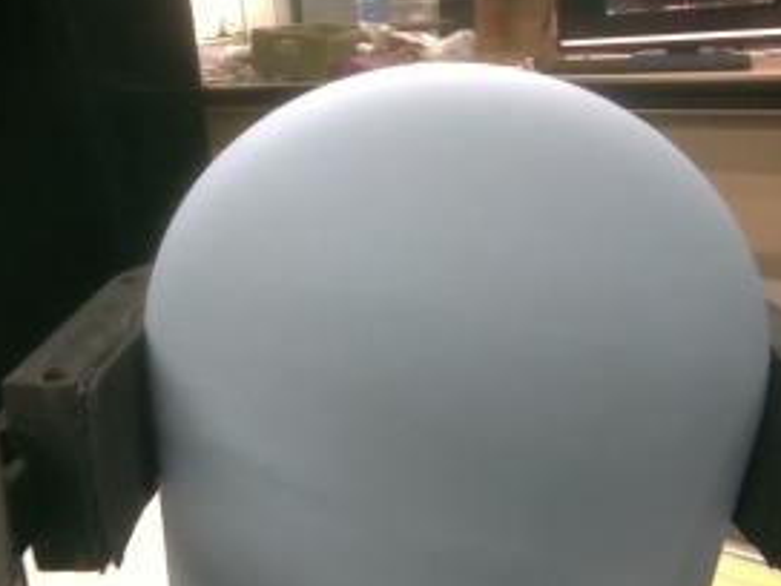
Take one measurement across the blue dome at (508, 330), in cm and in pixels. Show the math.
Physical size ≈ 7.5 cm
Opposite edges: (147, 330), (768, 330)
Size in the image = 768 − 147 = 621 px
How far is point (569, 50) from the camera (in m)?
1.69
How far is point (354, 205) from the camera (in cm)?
6.9
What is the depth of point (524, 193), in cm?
6.8
